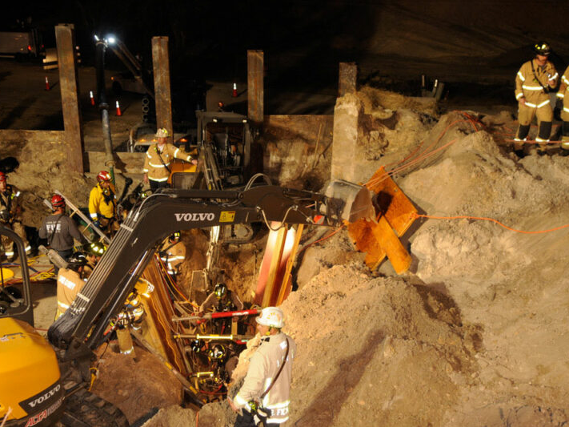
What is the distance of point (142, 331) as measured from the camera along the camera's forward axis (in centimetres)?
783

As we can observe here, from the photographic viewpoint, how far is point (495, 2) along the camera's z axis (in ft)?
100

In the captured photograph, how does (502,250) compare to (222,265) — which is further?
(222,265)

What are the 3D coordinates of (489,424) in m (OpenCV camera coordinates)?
(1.90, 1.96, 5.71)

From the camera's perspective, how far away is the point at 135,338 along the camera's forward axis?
7849mm

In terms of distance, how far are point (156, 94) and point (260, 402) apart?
9331 mm

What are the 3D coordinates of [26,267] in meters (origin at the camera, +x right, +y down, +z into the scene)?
(-2.30, 0.48, 5.39)

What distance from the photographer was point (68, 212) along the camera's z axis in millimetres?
11737

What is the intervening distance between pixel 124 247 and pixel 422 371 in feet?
10.7

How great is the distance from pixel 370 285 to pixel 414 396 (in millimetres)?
1821

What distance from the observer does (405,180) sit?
970 cm

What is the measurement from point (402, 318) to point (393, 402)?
0.97m

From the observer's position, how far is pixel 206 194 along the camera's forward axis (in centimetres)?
667

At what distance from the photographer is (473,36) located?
1128 inches

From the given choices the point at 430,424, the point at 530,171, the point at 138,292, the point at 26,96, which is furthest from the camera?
the point at 26,96

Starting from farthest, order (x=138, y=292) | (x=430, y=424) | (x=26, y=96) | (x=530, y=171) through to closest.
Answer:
1. (x=26, y=96)
2. (x=530, y=171)
3. (x=138, y=292)
4. (x=430, y=424)

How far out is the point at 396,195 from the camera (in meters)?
9.16

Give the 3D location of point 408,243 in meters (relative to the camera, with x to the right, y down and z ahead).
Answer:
(1.78, 0.43, 8.79)

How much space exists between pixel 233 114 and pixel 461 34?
1968 centimetres

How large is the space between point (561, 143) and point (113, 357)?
7.46 meters

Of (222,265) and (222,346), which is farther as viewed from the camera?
(222,265)

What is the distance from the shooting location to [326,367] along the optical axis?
260 inches

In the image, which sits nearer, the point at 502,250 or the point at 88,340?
the point at 88,340
